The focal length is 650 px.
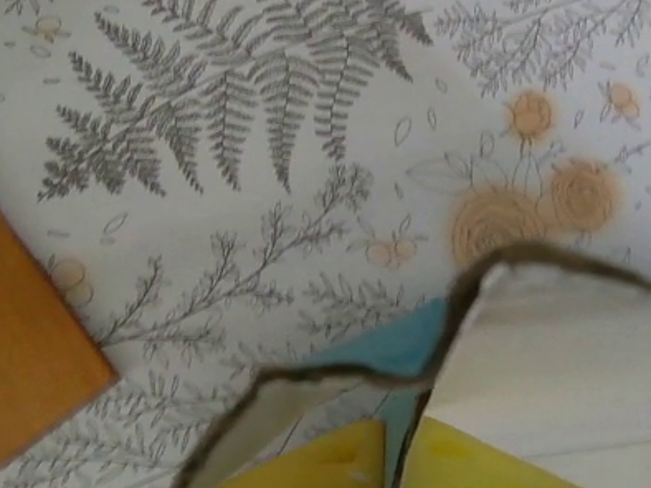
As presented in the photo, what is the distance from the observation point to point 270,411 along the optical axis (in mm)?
219

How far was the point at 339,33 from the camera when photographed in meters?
0.252

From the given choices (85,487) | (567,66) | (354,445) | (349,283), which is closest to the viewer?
(354,445)

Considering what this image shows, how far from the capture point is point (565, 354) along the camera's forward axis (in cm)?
20.9

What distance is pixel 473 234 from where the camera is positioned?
9.54 inches

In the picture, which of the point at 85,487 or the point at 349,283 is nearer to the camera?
the point at 85,487

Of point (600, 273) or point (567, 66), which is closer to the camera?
point (600, 273)

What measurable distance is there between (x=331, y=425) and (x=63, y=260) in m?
0.104

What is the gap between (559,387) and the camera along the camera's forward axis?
0.206 meters

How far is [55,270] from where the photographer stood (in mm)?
219

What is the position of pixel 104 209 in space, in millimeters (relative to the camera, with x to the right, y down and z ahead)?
(-74, -12, 225)

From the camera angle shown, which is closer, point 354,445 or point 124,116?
point 354,445

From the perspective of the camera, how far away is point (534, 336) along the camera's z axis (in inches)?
8.32

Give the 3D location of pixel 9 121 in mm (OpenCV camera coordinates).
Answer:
(-108, -42, 227)

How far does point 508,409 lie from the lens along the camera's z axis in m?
0.204

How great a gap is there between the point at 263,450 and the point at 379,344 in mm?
52

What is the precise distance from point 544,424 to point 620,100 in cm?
14.6

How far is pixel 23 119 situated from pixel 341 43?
11.8 centimetres

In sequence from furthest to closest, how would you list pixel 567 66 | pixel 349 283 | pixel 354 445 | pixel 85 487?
pixel 567 66, pixel 349 283, pixel 85 487, pixel 354 445

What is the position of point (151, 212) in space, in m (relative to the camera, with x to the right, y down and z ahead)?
(-0.059, -0.011, 0.227)

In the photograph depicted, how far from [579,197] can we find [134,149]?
0.171 m

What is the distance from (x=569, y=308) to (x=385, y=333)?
6.4 cm

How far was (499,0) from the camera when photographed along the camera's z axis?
0.266 meters
